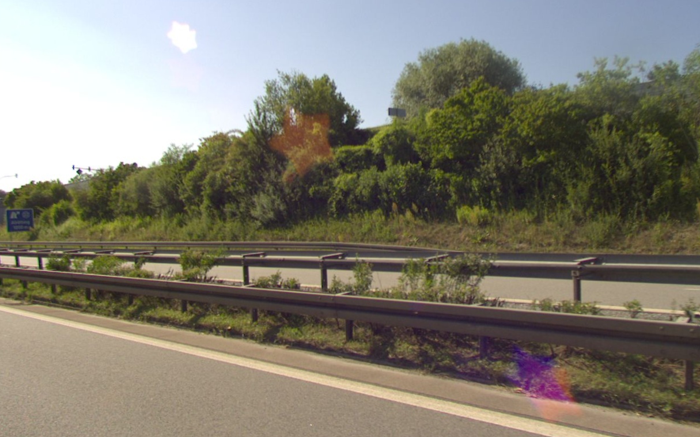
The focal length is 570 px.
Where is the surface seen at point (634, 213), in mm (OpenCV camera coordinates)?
(10577, -163, 21453)

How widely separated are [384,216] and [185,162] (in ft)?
72.0

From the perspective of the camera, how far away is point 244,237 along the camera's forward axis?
117 feet

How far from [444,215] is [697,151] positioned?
10.5 meters

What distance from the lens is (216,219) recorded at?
38.7 meters

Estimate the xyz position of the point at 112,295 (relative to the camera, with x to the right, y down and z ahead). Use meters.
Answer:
(-5.33, 1.67, 12.80)

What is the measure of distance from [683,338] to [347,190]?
1069 inches

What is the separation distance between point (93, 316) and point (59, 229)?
53.6 meters

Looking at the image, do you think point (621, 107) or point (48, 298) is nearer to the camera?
point (48, 298)

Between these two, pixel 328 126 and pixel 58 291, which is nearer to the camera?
pixel 58 291

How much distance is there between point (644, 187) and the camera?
2137 centimetres

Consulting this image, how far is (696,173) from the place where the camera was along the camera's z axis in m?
20.7

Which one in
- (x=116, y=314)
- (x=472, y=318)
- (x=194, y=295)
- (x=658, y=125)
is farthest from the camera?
(x=658, y=125)

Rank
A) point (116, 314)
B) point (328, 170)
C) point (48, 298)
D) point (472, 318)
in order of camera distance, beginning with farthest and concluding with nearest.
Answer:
point (328, 170) → point (48, 298) → point (116, 314) → point (472, 318)

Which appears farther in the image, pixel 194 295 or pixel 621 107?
pixel 621 107

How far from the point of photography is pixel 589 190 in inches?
884

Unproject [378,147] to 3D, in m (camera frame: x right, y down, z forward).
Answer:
(1.78, -4.34, 36.17)

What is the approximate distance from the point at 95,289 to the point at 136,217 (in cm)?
3867

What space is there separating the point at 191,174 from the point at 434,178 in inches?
944

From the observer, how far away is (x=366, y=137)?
124ft

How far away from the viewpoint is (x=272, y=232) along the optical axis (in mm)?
34289

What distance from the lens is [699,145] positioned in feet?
67.1

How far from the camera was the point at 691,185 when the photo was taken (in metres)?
20.6
